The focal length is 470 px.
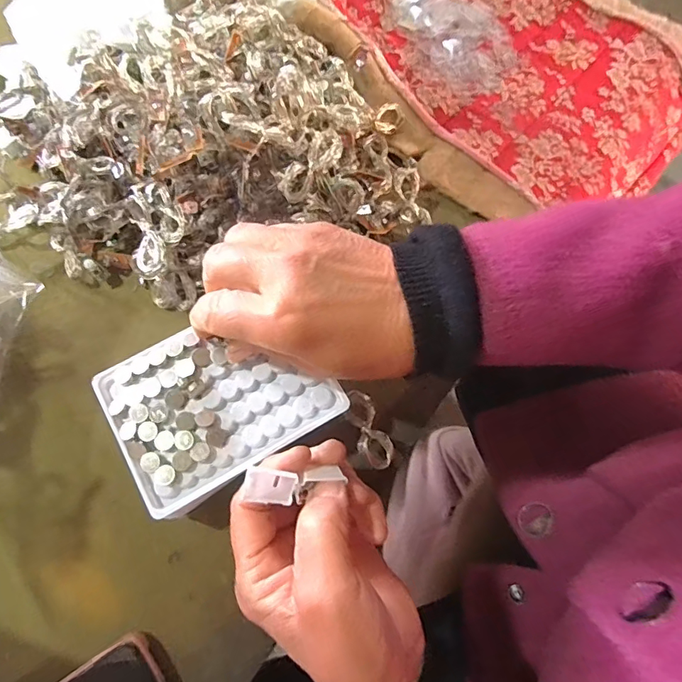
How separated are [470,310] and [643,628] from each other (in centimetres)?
17.9

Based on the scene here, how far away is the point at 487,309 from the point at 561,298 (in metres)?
0.033

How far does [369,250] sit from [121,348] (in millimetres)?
193

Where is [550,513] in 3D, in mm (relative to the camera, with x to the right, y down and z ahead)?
(170, 141, 398)

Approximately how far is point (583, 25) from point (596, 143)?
0.110m

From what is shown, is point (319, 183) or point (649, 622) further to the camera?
point (319, 183)

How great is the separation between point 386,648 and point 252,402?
0.468ft

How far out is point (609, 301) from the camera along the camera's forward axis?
0.729 ft

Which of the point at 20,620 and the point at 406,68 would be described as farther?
the point at 406,68

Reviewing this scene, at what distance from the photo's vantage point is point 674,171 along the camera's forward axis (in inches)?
49.44

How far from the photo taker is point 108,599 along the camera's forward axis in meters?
0.279

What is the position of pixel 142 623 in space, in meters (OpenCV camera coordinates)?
(-0.122, 0.172, 0.277)

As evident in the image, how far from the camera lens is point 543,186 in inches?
14.42

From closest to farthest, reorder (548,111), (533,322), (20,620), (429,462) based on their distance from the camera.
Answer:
(533,322) < (20,620) < (548,111) < (429,462)

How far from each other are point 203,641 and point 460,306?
247 millimetres

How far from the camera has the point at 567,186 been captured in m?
0.368

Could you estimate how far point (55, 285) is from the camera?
0.327m

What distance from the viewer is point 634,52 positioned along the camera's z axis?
40.2cm

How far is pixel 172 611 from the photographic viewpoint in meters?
0.281

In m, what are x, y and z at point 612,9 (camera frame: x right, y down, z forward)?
(0.221, -0.272, 0.407)

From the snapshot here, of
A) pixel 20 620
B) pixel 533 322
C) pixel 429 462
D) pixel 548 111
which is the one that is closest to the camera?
pixel 533 322

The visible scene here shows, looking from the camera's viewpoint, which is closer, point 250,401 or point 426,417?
point 250,401

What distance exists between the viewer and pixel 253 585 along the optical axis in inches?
9.17
